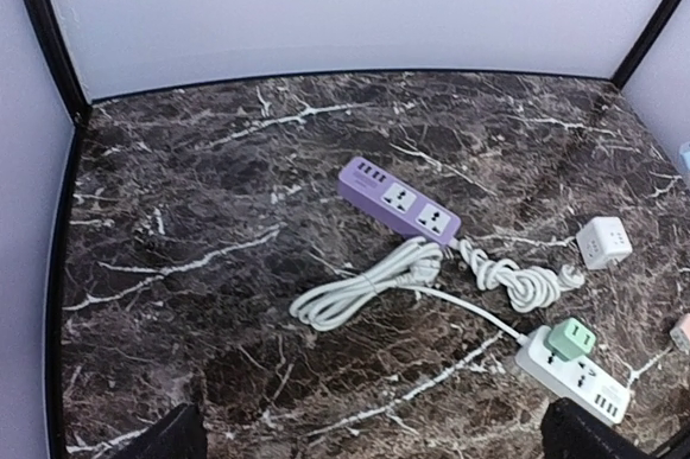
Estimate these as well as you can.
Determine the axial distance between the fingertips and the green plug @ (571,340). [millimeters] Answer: 233 mm
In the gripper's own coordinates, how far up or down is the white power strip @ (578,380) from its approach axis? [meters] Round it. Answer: 0.25 m down
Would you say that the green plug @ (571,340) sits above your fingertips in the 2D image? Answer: Yes
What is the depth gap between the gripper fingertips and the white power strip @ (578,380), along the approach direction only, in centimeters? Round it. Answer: 23 cm
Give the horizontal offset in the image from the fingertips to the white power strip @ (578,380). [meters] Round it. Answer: 0.24 m to the right
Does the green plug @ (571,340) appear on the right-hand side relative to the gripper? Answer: Yes
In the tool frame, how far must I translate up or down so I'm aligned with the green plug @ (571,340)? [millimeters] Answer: 189 mm down
